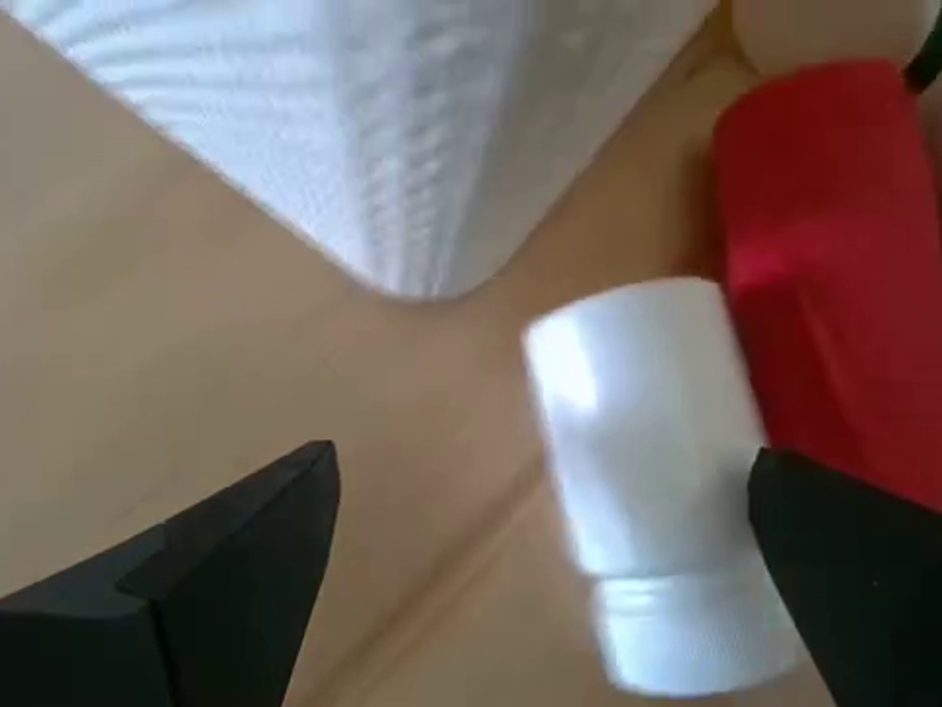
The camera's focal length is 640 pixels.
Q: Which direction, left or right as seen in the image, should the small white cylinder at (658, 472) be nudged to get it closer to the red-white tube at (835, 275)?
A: Right.
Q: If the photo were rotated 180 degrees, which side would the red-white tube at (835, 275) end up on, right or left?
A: Left.
